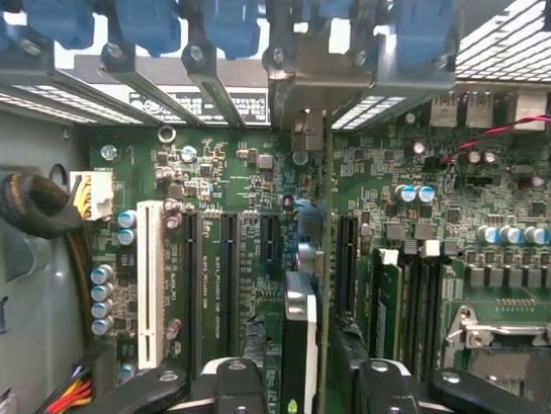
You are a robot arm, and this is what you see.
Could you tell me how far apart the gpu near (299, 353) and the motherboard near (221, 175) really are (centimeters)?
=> 10.2cm
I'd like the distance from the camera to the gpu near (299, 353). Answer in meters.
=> 0.147m
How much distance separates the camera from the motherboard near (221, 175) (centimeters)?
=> 21.1cm
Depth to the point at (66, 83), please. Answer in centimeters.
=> 11.4cm
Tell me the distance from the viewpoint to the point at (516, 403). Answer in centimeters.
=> 8.6cm
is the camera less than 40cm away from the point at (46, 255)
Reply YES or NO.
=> YES
